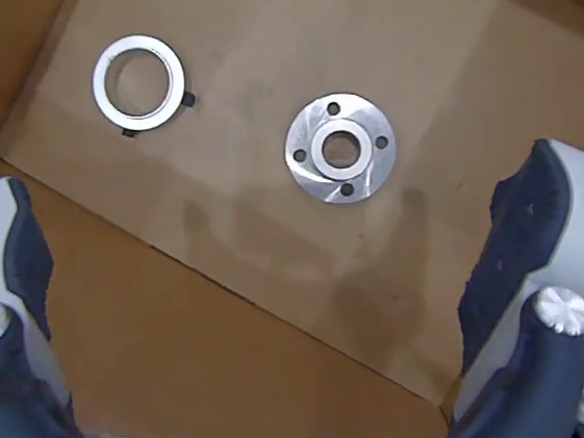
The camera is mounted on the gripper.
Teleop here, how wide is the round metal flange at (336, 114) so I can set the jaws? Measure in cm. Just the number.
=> 5.7
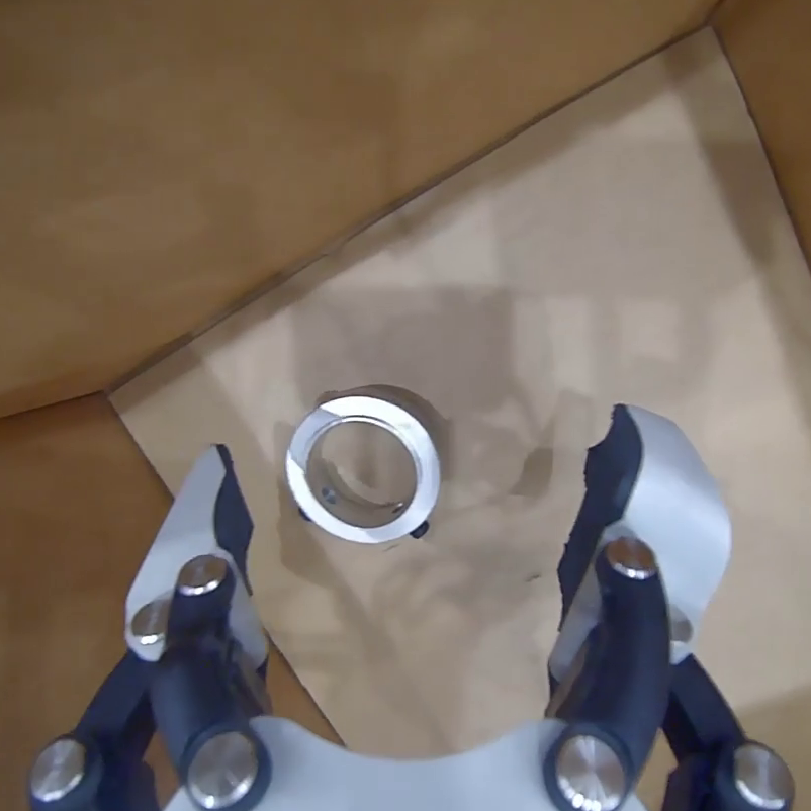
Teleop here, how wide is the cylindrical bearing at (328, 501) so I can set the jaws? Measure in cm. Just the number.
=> 4.8
